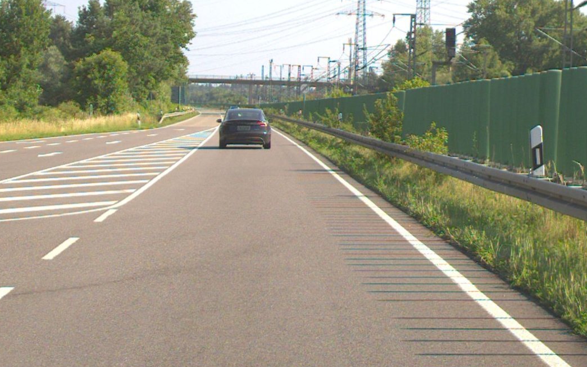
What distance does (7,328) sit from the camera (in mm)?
13213

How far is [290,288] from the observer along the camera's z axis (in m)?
16.1

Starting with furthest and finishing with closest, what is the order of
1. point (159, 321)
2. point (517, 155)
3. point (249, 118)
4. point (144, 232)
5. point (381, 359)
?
point (249, 118) > point (517, 155) > point (144, 232) > point (159, 321) > point (381, 359)

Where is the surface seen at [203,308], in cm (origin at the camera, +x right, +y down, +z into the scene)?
(-68, 93, 1459)

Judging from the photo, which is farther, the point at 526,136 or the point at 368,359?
the point at 526,136

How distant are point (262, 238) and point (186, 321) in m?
8.14

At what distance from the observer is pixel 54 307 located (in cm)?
1452

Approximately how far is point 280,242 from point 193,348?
9303 millimetres

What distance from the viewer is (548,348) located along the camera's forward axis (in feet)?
40.1

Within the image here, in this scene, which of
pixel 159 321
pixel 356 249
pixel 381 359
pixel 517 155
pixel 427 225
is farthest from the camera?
pixel 517 155

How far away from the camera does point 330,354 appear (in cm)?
1191

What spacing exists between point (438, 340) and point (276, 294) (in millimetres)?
3065

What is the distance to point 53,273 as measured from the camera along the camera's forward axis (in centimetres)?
1737

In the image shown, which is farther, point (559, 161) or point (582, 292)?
point (559, 161)

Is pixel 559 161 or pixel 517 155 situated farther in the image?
pixel 517 155

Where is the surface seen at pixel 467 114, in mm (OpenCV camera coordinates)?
(3029, -1188, 33423)

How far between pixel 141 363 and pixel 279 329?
193 centimetres

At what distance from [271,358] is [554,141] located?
10548 mm

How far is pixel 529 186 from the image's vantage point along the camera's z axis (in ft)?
76.9

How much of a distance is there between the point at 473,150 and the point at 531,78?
687 cm

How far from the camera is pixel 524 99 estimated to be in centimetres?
2619

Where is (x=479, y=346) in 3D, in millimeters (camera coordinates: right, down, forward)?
(1186, 1033, 12321)

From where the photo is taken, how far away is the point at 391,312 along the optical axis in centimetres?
1433
